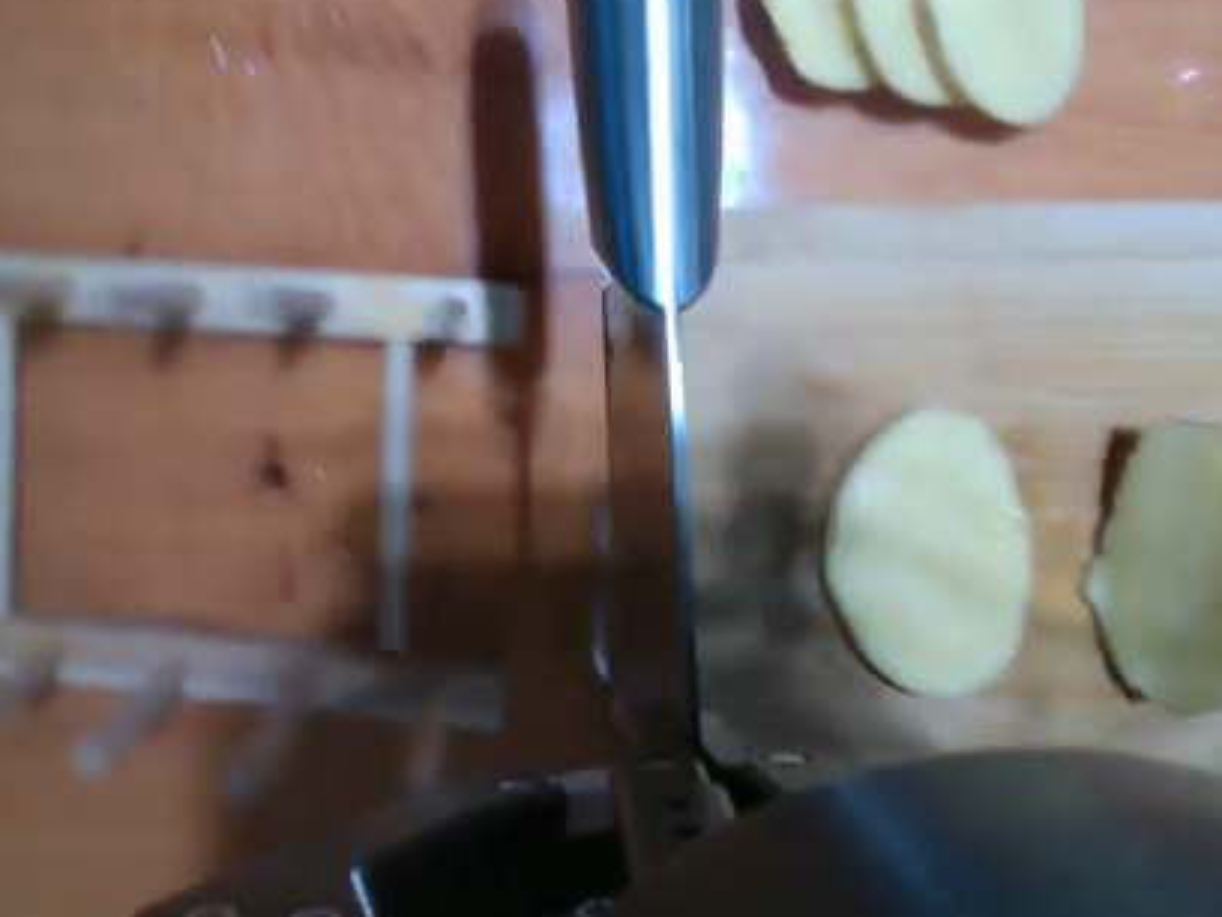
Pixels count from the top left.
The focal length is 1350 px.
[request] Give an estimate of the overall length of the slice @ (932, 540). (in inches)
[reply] Probably 3.4 inches.
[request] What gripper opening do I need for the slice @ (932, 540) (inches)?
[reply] 2.3 inches wide.
